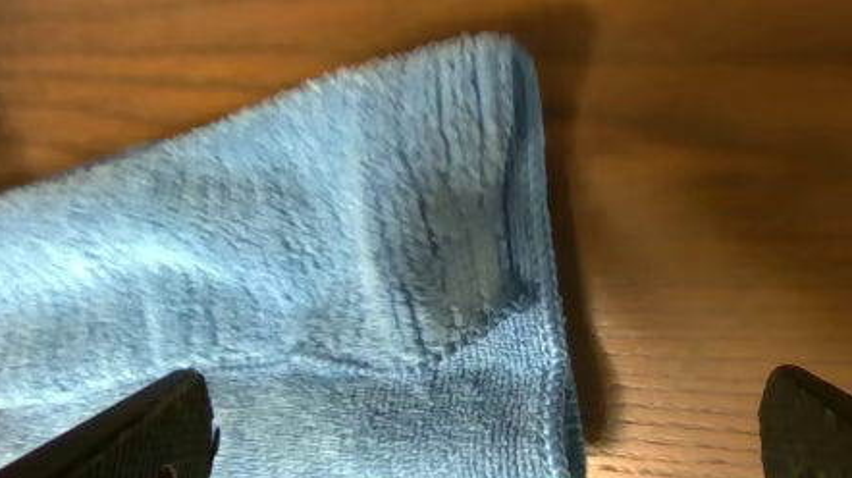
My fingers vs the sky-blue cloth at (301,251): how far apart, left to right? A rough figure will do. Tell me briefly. Looks like 5 cm left.
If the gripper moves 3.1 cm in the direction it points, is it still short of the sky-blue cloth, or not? Yes.
